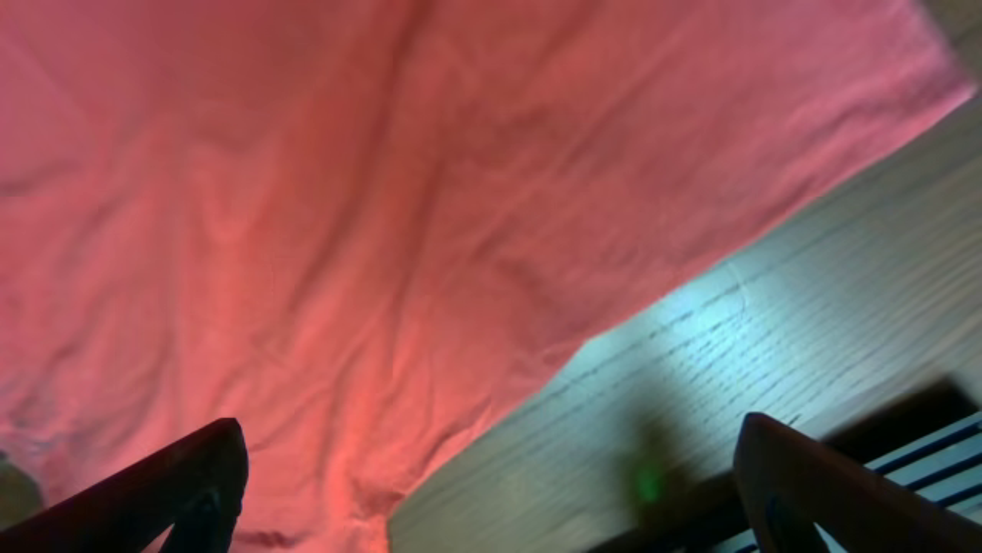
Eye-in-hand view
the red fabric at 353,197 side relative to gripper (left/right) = left
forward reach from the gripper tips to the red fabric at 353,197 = 19.6 cm
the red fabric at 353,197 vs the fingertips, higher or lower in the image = higher
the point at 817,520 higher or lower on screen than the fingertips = lower
